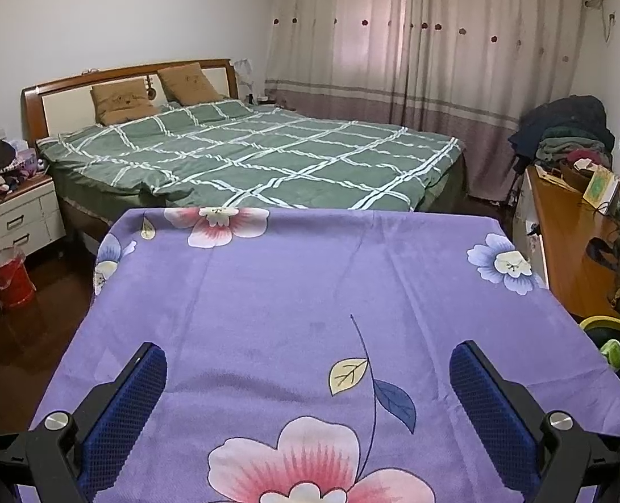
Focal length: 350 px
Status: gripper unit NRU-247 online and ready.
Along the viewing direction, how far away is the surface at <502, 165> in feet?
Answer:
8ft
Please tell me the depth of the green checked cover at <249, 156> as seen from the camera. Use feet.
Answer:
5ft
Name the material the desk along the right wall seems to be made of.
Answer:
Wood
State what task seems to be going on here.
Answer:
Possibly spreading or folding a cloth
I need to know if the nightstand at <14, 217> is closer than 3.3ft to the camera.
Answer:
Nope
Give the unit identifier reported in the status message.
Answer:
NRU-247
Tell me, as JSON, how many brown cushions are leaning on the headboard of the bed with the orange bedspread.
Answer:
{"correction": "the bedspread is green with white lines, not orange", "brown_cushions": 2}
